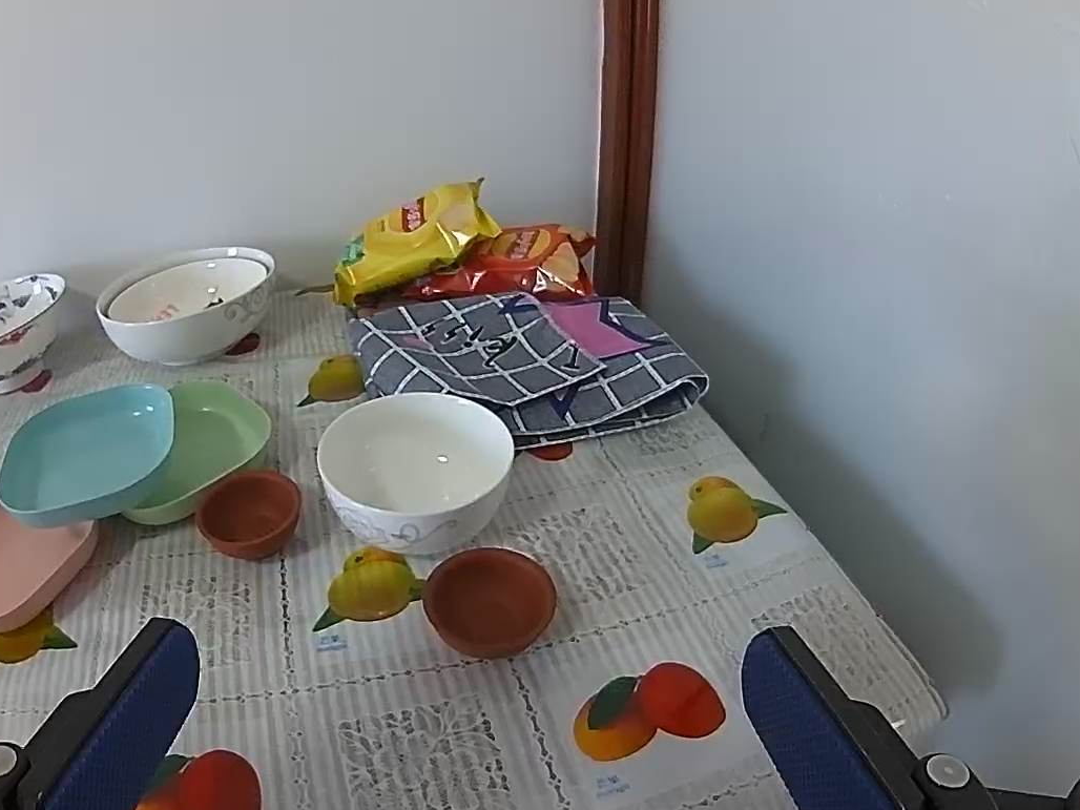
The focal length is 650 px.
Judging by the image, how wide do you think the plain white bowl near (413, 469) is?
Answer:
12 cm
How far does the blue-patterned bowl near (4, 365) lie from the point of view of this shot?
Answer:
54 cm
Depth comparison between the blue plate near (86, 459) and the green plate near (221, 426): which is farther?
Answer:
the green plate
